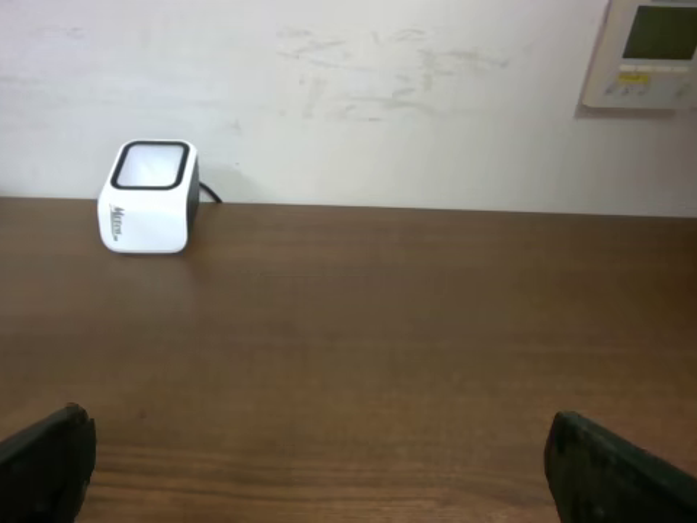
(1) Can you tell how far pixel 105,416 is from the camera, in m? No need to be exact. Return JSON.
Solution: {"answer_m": 0.30}
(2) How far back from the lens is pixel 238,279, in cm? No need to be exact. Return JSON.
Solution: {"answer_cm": 46}
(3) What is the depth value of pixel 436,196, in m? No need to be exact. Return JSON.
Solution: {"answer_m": 0.65}
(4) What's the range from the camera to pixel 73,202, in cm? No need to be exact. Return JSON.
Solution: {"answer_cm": 59}
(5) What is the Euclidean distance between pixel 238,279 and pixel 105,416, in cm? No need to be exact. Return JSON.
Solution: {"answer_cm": 19}
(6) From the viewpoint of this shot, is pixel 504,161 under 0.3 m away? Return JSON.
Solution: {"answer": false}
